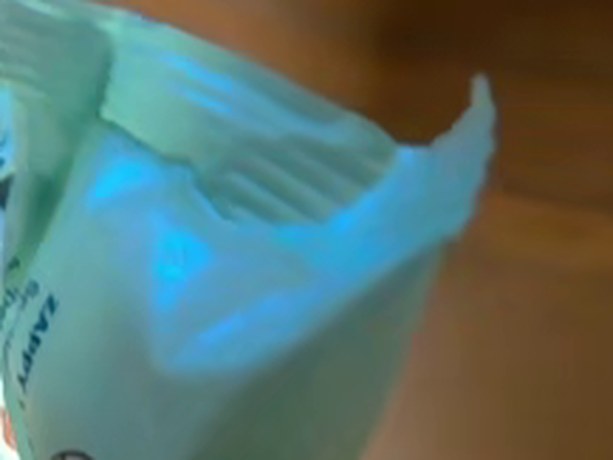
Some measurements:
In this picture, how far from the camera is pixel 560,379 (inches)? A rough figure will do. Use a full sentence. The camera sees pixel 560,379 at a depth of 10 in.
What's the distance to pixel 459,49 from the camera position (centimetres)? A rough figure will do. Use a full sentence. Pixel 459,49 has a depth from the camera of 23 cm.
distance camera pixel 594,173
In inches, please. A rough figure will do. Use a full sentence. From the lens, pixel 594,173 is about 9 in away.
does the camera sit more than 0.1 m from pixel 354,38 yep
